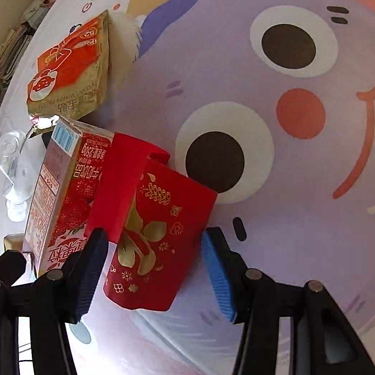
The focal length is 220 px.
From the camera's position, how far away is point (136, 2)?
17.0cm

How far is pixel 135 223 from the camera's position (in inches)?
4.47

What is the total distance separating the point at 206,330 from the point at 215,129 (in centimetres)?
15.0

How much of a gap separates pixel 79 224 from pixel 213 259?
0.111 m

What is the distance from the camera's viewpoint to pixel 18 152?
182mm

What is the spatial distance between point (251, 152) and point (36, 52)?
0.371 meters

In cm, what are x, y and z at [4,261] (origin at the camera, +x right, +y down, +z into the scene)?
(-9.9, 4.4, 8.6)

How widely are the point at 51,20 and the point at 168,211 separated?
39.2 centimetres

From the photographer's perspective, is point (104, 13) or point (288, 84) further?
point (104, 13)

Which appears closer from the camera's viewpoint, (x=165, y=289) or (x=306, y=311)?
(x=306, y=311)

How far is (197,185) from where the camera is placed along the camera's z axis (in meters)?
0.125

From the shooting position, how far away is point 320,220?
11.8 centimetres

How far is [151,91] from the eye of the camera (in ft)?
0.533

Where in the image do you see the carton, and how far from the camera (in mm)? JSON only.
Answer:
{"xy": [61, 198], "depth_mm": 132}

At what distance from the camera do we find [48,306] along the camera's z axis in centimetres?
5.3

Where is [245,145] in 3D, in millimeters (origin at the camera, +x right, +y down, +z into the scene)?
(38, -26, 136)

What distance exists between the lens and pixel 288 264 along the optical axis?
0.125 m

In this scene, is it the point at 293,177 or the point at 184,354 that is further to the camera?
the point at 184,354

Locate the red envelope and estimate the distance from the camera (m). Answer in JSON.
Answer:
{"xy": [161, 234], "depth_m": 0.120}
